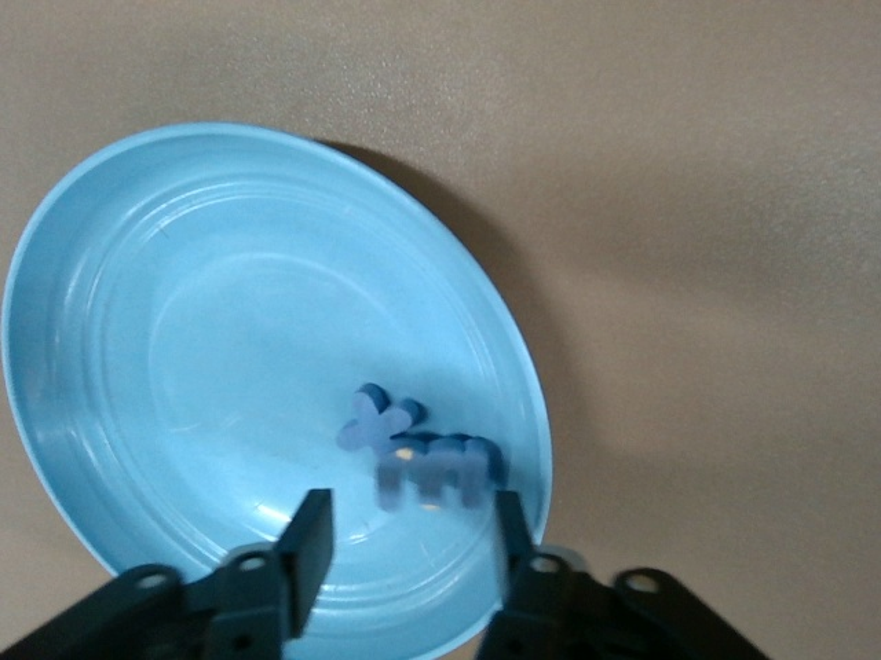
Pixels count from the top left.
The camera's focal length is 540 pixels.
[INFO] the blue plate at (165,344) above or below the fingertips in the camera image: above
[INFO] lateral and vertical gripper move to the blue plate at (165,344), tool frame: left 9.5 cm, then up 5.6 cm
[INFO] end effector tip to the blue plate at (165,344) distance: 11.7 cm
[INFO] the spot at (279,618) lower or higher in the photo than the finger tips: lower
